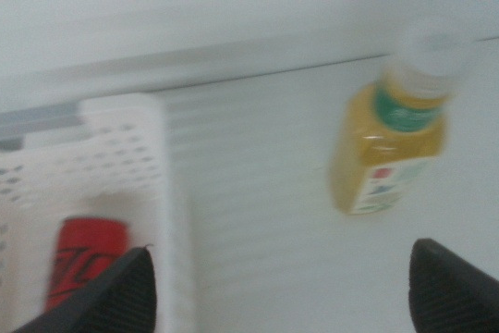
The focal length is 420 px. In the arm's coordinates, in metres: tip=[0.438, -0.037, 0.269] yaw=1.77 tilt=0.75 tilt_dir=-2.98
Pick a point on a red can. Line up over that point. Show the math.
Red can: pixel (84, 264)
Going straight down, the gripper lands at: (269, 315)
Error right in the image ~ -0.134 m
Error up in the image ~ 0.035 m
Image right, in the arm's axes = (cos(yaw), sin(yaw)) = (cos(1.77), sin(1.77)) = (-0.198, 0.980)
Image up, in the arm's axes = (-sin(yaw), cos(yaw)) = (-0.980, -0.198)
Move = error right * image right + error up * image up = -0.134 * (-0.198, 0.980) + 0.035 * (-0.980, -0.198) = (-0.008, -0.138) m
Goal = tip + move = (0.438, -0.037) + (-0.008, -0.138) = (0.430, -0.175) m
Distance to move = sqrt((-0.008)**2 + (-0.138)**2) = 0.138 m
Lined up already (within 0.02 m)? 0.138 >= 0.02, so no
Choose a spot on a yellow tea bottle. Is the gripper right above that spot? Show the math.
Yellow tea bottle: pixel (394, 139)
Going straight down, the gripper lands at: (269, 315)
Error right in the image ~ 0.077 m
Error up in the image ~ 0.095 m
Image right, in the arm's axes = (cos(yaw), sin(yaw)) = (cos(1.77), sin(1.77)) = (-0.198, 0.980)
Image up, in the arm's axes = (-sin(yaw), cos(yaw)) = (-0.980, -0.198)
Move = error right * image right + error up * image up = 0.077 * (-0.198, 0.980) + 0.095 * (-0.980, -0.198) = (-0.108, 0.057) m
Goal = tip + move = (0.438, -0.037) + (-0.108, 0.057) = (0.330, 0.020) m
Distance to move = sqrt((-0.108)**2 + 0.057**2) = 0.122 m
Lined up (within 0.02 m)? 0.122 >= 0.02, so no
